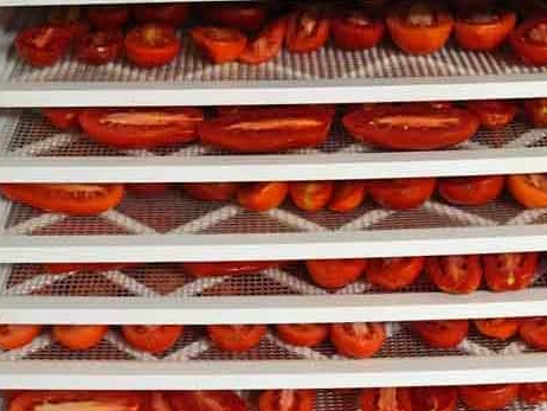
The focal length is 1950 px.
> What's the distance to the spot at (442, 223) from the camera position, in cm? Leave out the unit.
101.9
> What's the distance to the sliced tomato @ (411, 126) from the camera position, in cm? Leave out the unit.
100.3
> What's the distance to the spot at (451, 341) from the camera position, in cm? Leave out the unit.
103.8
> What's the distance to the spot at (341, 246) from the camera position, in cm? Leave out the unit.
99.6
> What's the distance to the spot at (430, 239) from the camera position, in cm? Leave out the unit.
99.7
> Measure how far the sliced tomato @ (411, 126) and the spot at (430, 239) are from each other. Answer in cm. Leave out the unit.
6.0
